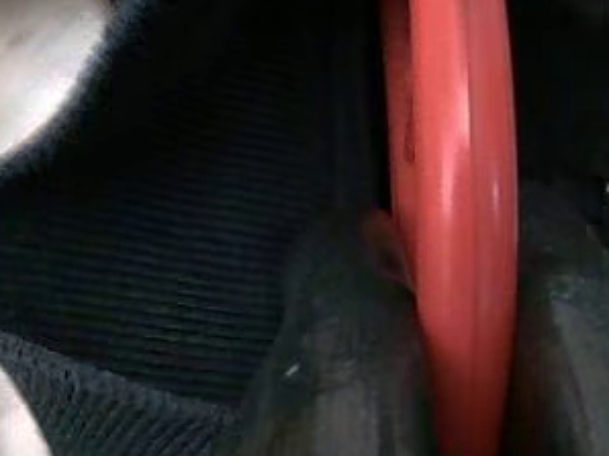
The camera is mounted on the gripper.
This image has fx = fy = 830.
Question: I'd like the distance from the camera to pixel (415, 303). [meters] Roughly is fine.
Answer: 0.07 meters

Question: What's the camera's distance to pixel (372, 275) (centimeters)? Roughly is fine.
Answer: 7 centimeters

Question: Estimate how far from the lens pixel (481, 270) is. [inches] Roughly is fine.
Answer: 3 inches

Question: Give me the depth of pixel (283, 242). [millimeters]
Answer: 101 millimeters

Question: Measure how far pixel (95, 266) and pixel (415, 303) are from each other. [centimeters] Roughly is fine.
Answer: 4 centimeters

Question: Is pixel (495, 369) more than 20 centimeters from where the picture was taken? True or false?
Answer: False

